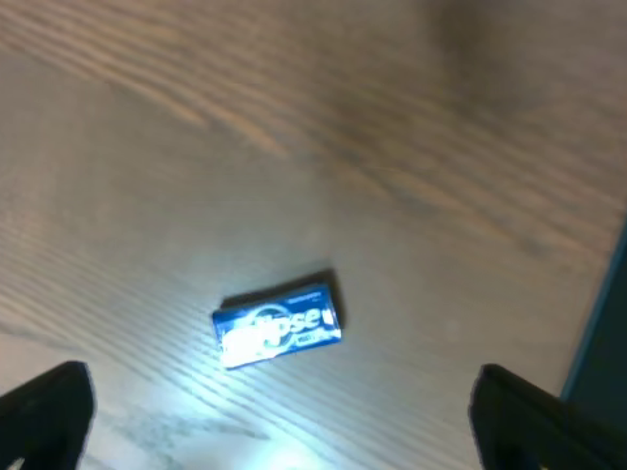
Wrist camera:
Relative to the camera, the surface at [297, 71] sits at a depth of 283 mm.
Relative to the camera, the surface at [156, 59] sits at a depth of 283 mm.
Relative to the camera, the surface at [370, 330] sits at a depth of 285 mm.
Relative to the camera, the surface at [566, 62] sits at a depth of 282 mm.
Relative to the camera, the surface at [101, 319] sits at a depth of 286 mm.
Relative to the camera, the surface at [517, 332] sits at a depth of 284 mm.
